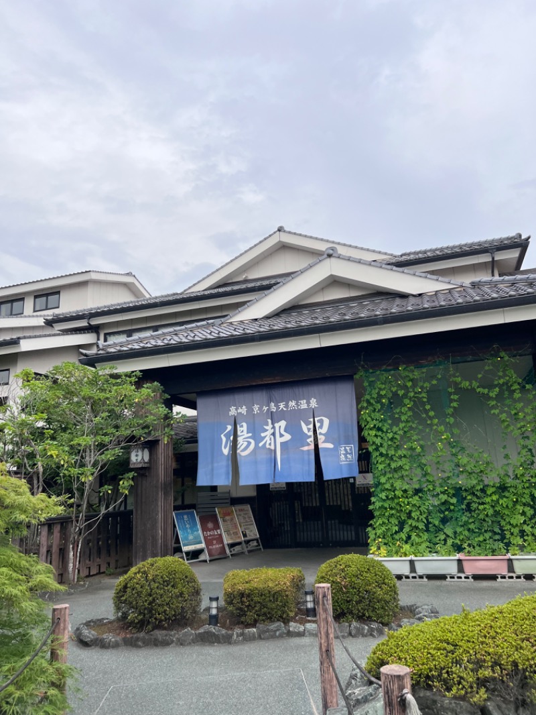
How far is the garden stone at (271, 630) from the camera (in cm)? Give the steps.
Opposite edges: (256, 632), (286, 629)
Real size ~ 34.1 cm
Size in the image = sqrt((286 - 256)**2 + (632 - 629)**2) = 30 px
Focal length ~ 500 px
Distance = focal length * real size / size in the image = 500 * 34.1 / 30 = 568.3 cm
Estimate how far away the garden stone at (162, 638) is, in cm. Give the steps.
Opposite edges: (150, 635), (173, 635)
Real size ~ 26.3 cm
Size in the image = 173 - 150 = 23 px
Distance = focal length * real size / size in the image = 500 * 26.3 / 23 = 571.7 cm
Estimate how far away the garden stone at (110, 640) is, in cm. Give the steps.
Opposite edges: (98, 643), (123, 643)
Real size ~ 27.5 cm
Size in the image = 123 - 98 = 25 px
Distance = focal length * real size / size in the image = 500 * 27.5 / 25 = 550.0 cm
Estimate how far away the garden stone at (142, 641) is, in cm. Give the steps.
Opposite edges: (129, 640), (151, 640)
Real size ~ 24.8 cm
Size in the image = 151 - 129 = 22 px
Distance = focal length * real size / size in the image = 500 * 24.8 / 22 = 563.6 cm
